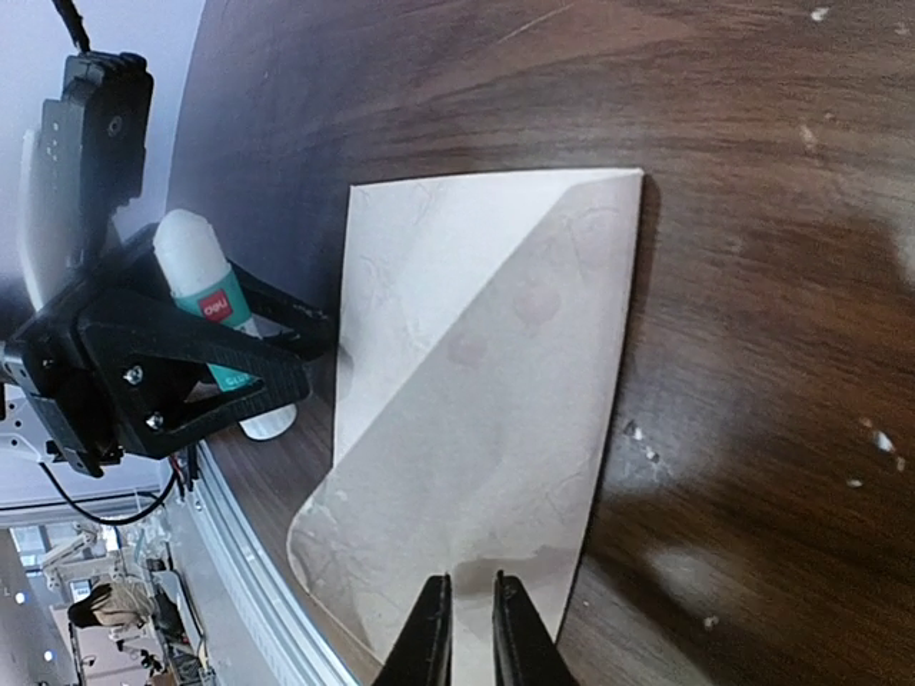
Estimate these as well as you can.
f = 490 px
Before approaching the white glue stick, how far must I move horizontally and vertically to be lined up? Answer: 8.7 cm left and 5.2 cm up
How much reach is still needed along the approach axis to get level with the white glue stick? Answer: 7.2 cm
